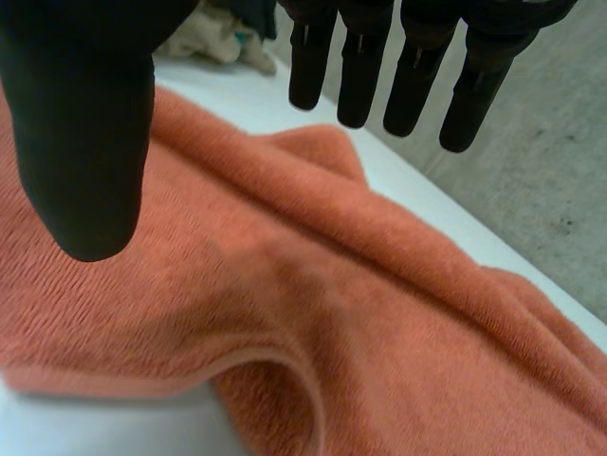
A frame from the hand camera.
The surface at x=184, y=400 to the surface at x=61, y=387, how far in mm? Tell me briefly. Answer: approx 49 millimetres
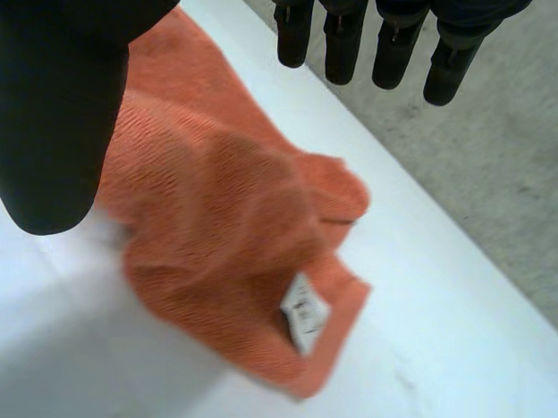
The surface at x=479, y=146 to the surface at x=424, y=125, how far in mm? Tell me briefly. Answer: approx 85 millimetres
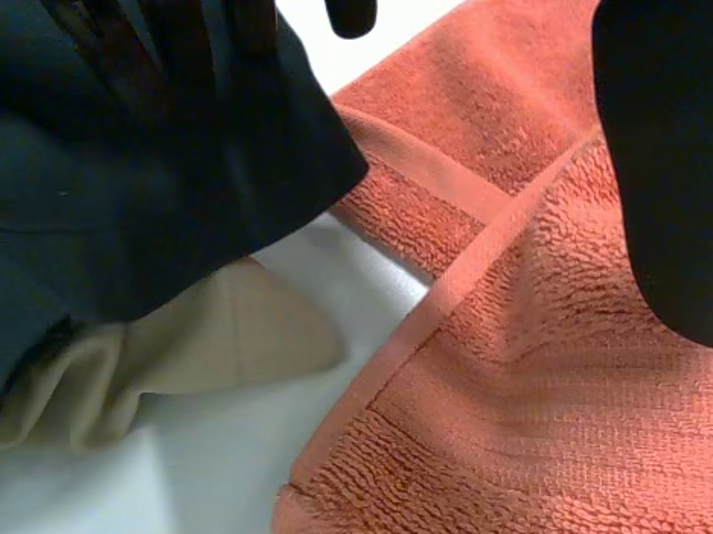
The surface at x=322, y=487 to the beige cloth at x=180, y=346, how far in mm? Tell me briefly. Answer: approx 58 millimetres
